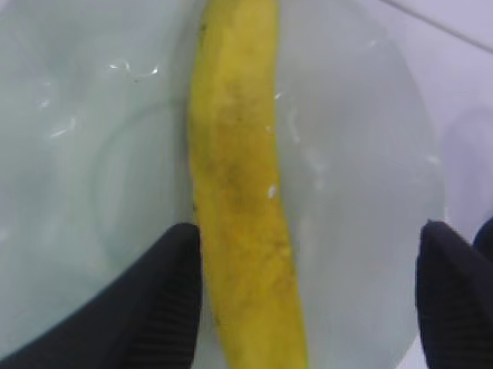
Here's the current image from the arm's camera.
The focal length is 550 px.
- the yellow banana @ 239,193 horizontal offset from tool tip (cm): left: 3.0
- fingertip plane to the yellow banana @ 239,193 (cm): 11.4
